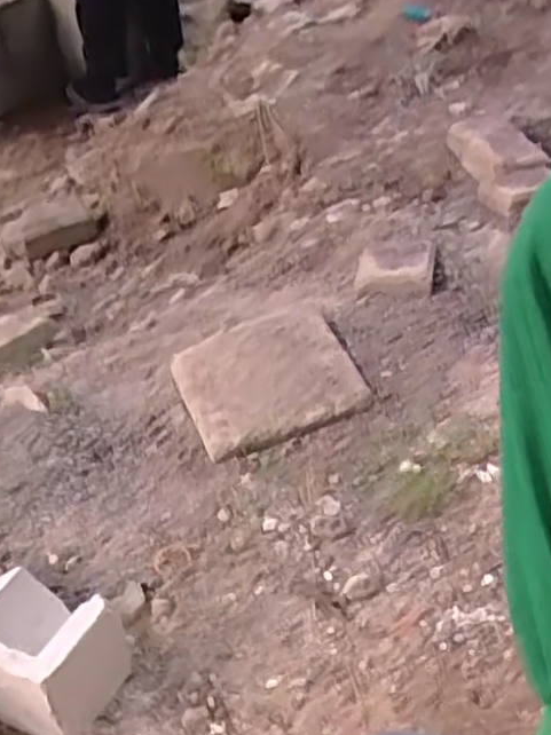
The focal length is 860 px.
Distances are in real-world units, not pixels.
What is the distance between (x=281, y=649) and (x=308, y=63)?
4.725 feet

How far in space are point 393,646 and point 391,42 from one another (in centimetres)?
148.9

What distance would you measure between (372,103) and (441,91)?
14.4cm

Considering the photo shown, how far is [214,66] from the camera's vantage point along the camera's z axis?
193.4 cm

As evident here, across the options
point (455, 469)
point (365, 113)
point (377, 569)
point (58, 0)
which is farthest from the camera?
point (58, 0)

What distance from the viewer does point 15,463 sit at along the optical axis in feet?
3.31

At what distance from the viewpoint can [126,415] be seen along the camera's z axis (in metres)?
1.06

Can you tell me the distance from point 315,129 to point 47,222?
2.004 ft

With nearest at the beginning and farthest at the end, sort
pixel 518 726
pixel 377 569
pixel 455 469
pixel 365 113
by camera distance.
1. pixel 518 726
2. pixel 377 569
3. pixel 455 469
4. pixel 365 113

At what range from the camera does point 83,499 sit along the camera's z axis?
0.94m

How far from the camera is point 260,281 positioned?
133.6 centimetres

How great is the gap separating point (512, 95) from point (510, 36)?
0.761 feet

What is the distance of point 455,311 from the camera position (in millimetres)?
1110

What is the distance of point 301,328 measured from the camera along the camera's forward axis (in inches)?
41.82

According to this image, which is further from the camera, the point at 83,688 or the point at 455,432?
the point at 455,432

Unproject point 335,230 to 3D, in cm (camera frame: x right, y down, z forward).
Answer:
(9.7, -21.5, 141.9)

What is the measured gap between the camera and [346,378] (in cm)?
99.1

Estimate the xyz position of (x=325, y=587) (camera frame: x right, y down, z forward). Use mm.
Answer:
(49, 215, 809)

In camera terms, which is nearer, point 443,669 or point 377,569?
point 443,669

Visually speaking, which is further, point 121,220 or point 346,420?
point 121,220

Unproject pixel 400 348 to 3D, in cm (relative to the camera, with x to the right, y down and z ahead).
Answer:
(15.0, -2.0, 103.7)

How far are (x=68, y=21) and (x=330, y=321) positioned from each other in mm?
1808

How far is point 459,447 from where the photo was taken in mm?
923
